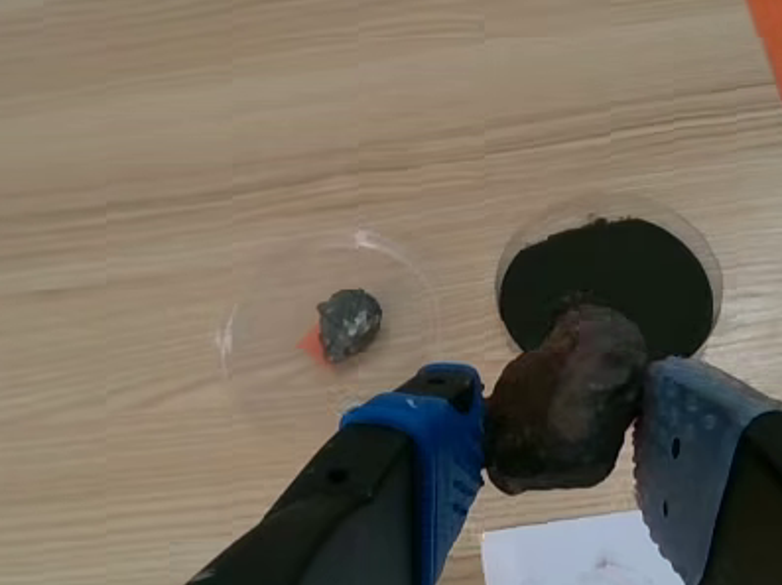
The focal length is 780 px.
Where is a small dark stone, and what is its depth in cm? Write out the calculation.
Position in the image: (566, 402)
Opposite edges: (525, 488), (607, 309)
Span in pixels = √((607 - 525)² + (488 - 309)²) = 197 px
Actual span ≈ 3.8 cm
Depth = focal length · actual span / span in pixels = 780 · 3.8 / 197 = 15.0 cm
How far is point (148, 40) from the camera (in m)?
0.396
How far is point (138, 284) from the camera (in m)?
0.335
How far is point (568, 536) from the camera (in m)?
0.277
